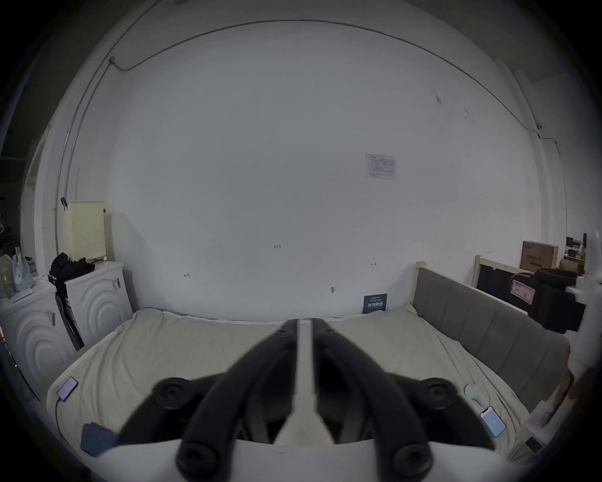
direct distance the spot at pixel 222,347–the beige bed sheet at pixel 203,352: 10 cm.
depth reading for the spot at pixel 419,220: 108 cm.
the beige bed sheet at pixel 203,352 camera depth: 66 cm.
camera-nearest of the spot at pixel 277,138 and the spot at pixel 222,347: The spot at pixel 222,347.
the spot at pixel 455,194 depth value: 107 cm.
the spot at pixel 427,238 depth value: 110 cm.
